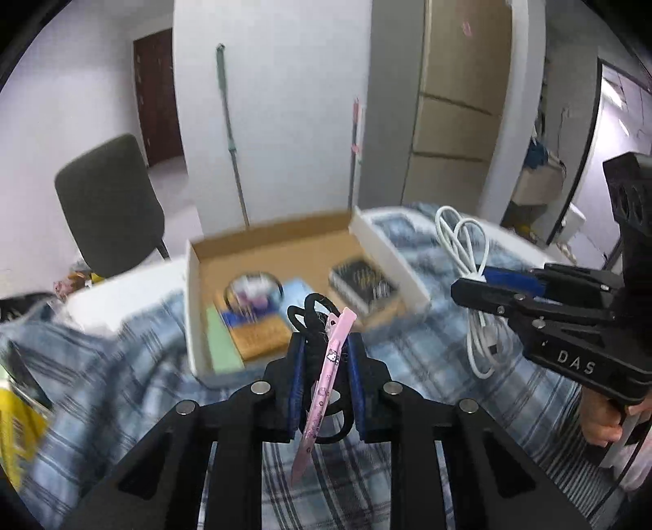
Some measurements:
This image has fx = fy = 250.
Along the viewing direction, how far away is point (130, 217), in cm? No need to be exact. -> 71 cm
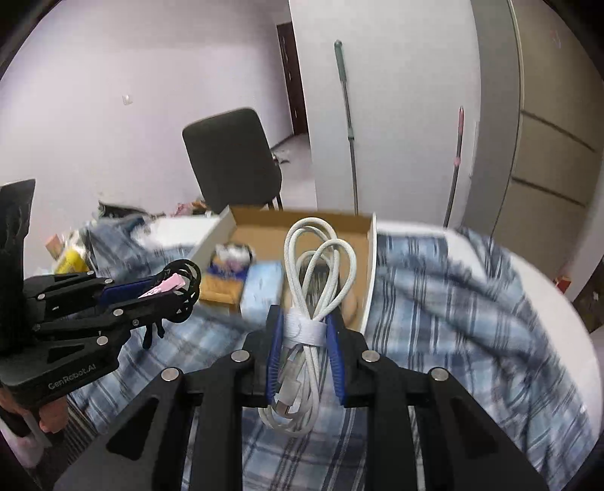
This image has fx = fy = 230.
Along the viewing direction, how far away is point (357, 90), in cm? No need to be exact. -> 94 cm
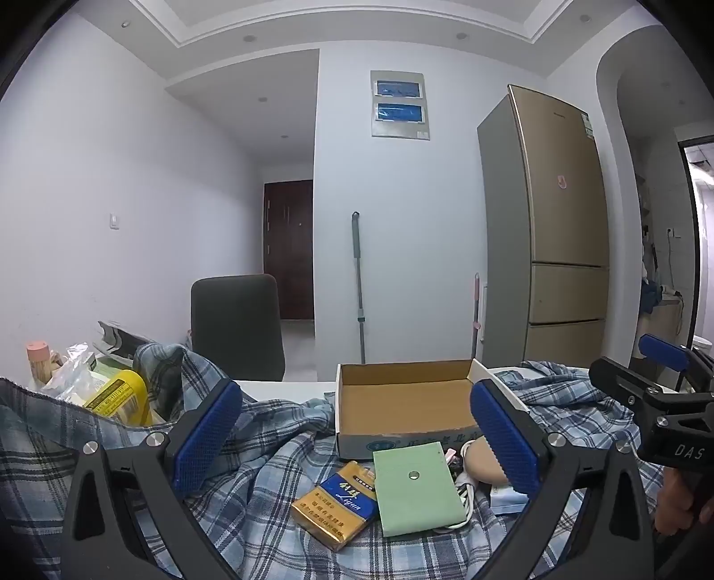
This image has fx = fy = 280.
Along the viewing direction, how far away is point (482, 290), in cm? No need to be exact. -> 142 cm
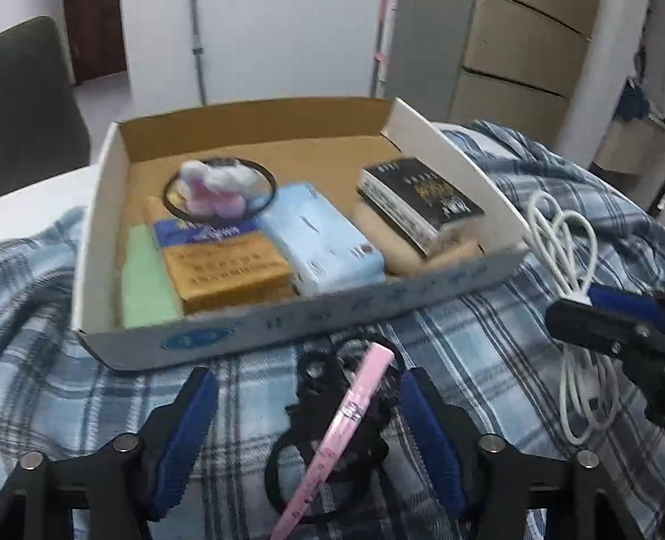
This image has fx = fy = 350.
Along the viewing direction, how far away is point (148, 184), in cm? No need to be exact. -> 22 cm
